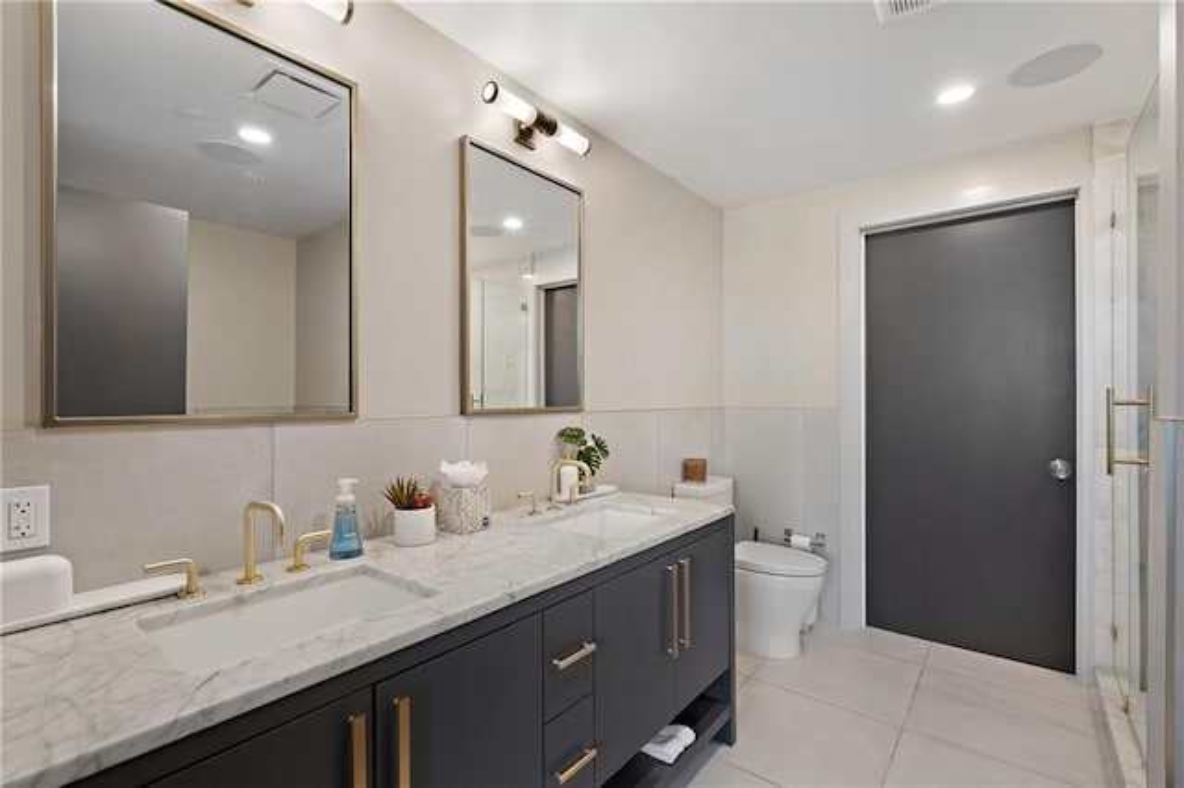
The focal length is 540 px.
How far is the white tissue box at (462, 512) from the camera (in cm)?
158.6
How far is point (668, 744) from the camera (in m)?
1.69
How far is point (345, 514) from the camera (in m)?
1.36
